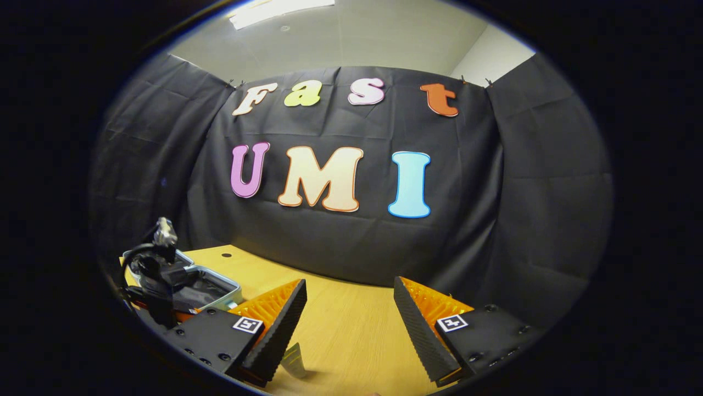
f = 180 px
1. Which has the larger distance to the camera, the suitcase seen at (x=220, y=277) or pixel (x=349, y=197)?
pixel (x=349, y=197)
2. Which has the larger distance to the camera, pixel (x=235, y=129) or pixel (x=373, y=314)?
pixel (x=235, y=129)
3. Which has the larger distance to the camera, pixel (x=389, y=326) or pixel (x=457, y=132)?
pixel (x=457, y=132)
